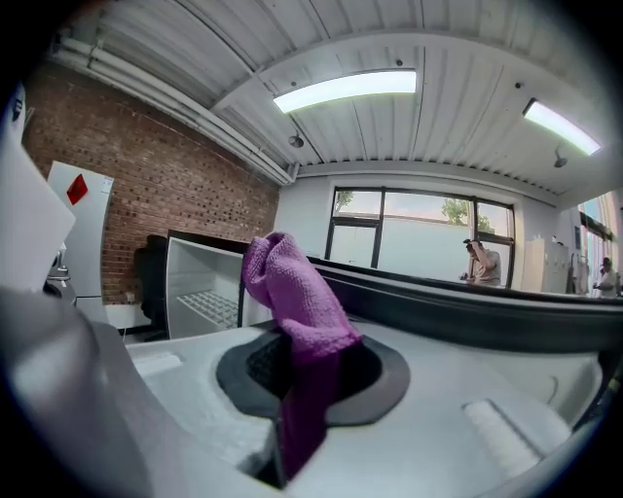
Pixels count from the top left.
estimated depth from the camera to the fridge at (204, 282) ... 0.48 m.
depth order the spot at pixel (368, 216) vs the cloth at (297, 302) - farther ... The spot at pixel (368, 216).
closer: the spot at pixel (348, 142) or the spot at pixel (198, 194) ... The spot at pixel (198, 194).
